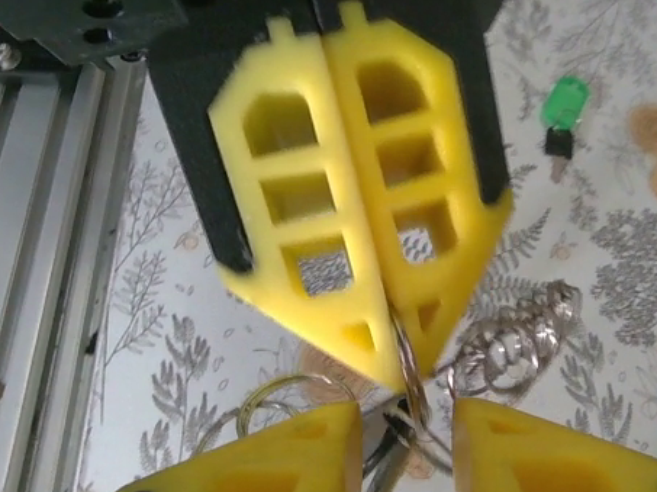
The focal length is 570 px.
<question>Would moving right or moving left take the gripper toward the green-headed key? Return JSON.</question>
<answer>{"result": "right"}</answer>
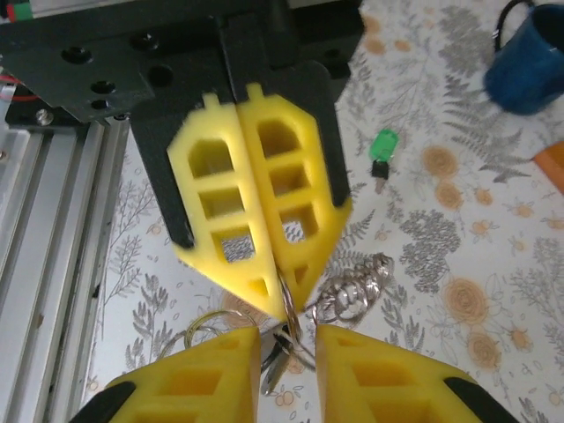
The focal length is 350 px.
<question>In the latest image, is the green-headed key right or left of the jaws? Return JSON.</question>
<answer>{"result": "right"}</answer>
